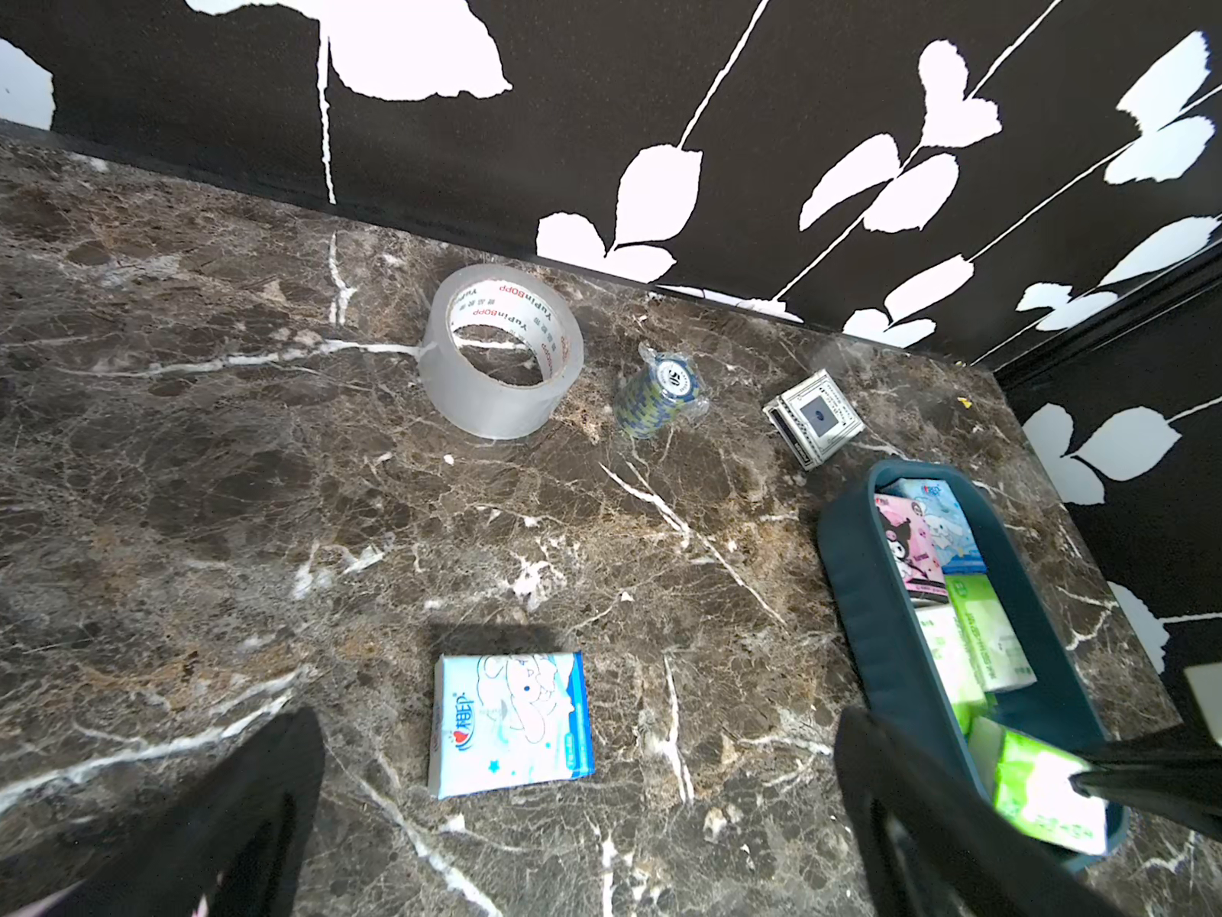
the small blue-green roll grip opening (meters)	0.037
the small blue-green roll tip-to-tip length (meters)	0.063
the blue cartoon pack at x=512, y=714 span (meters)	0.074
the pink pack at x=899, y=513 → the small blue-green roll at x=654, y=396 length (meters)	0.205
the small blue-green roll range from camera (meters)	0.348
